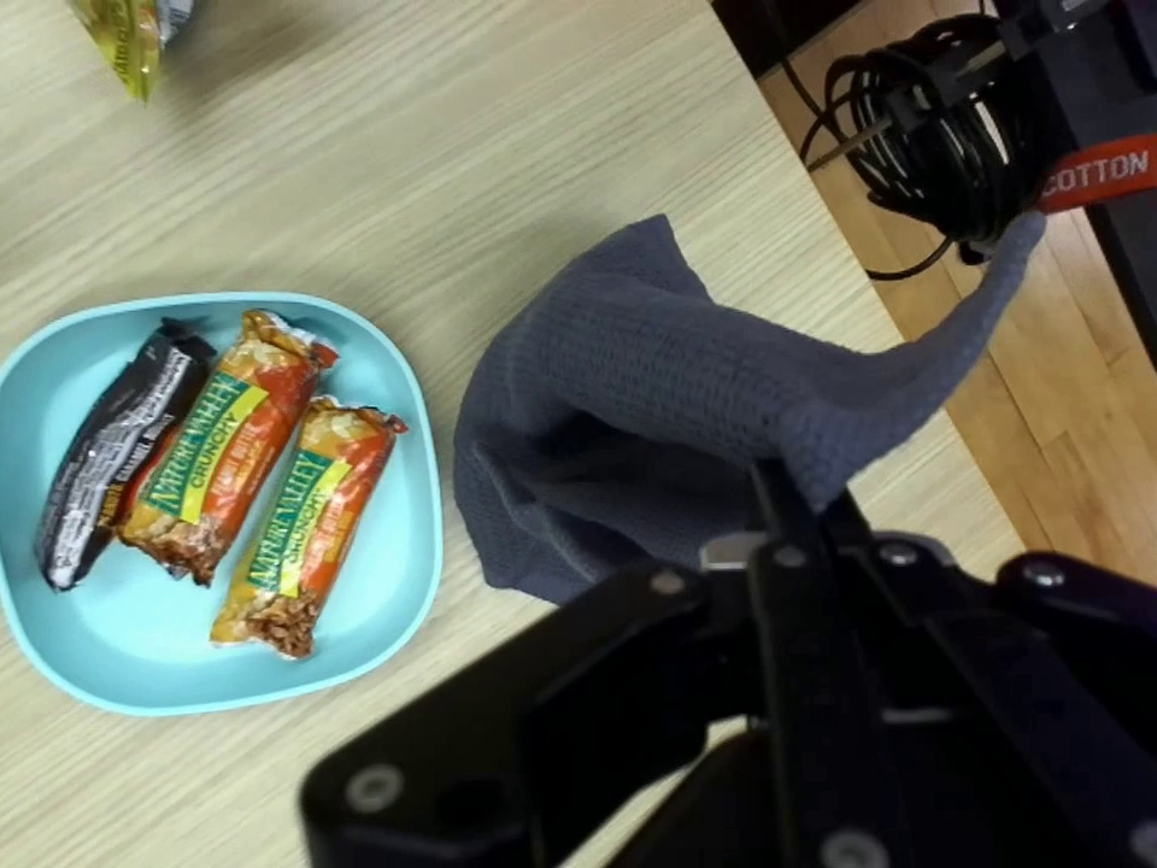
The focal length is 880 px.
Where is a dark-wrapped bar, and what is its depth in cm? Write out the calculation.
Location: (119, 457)
Opposite edges: (41, 572), (189, 326)
Span in the image = √((189 - 41)² + (572 - 326)²) = 287 px
Real span ≈ 12.1 cm
Distance = focal length × real span / span in the image = 880 × 12.1 / 287 = 37.1 cm
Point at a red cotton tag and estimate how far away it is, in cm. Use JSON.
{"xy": [1104, 172], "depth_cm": 42.0}
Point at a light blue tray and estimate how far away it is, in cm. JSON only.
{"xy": [145, 646], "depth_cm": 41.3}
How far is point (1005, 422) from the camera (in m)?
1.385
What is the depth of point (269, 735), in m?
0.437
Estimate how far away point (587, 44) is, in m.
0.445
